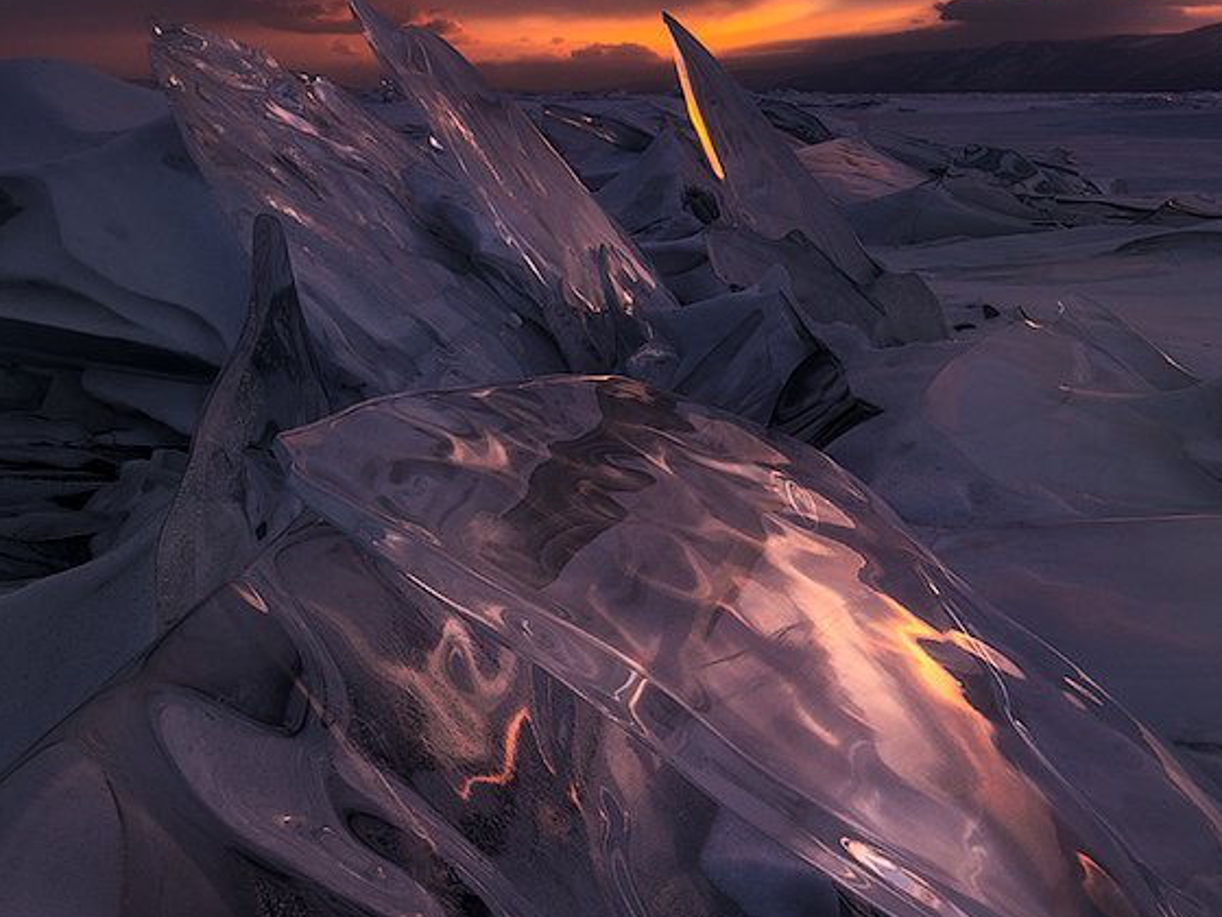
How far back from the lens is the pointed ice spike at (343, 219) (centimeters)?
149 cm or so.
